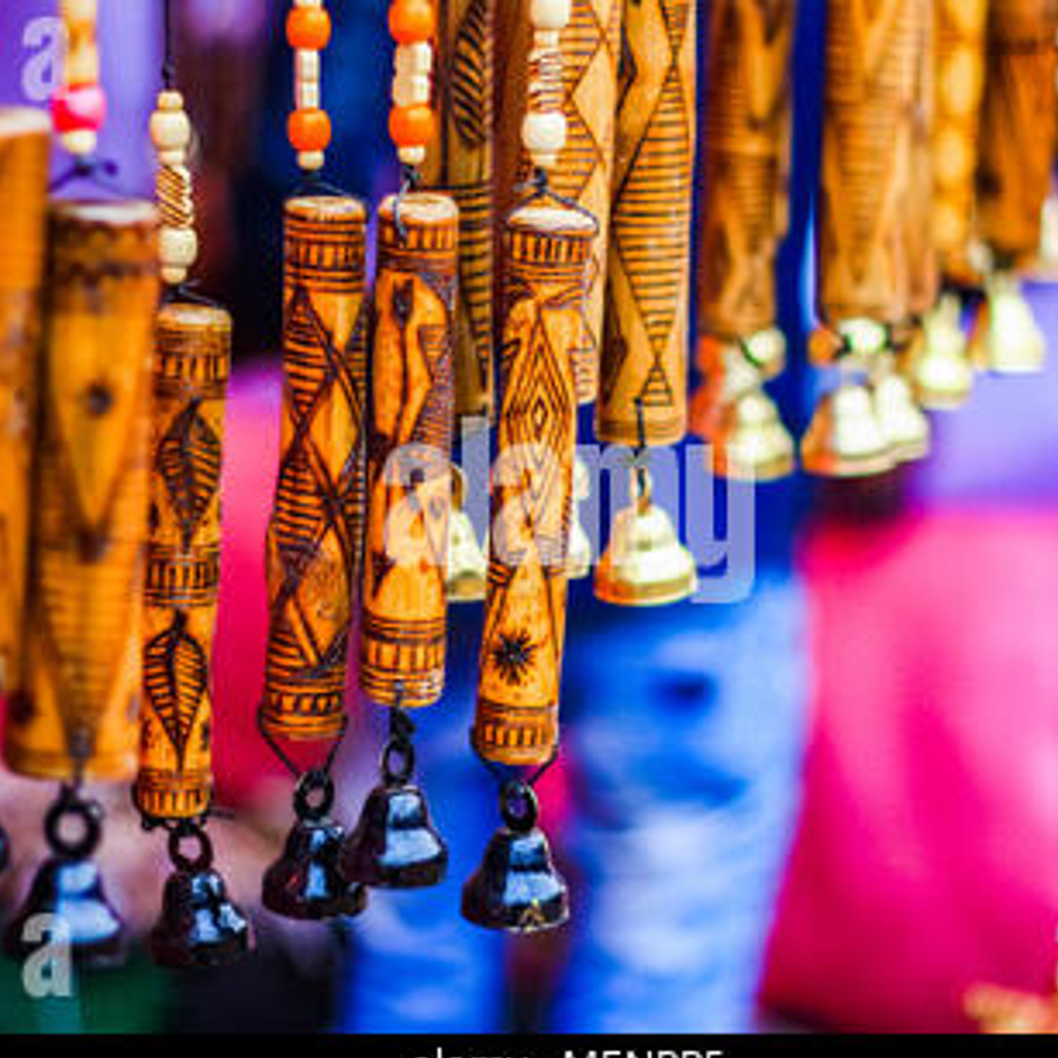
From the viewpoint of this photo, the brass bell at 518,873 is 62.6 cm away.
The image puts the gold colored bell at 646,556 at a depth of 66.8 cm.
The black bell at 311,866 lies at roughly 63.4 cm from the camera.
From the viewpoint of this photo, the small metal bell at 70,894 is 58.6 cm away.
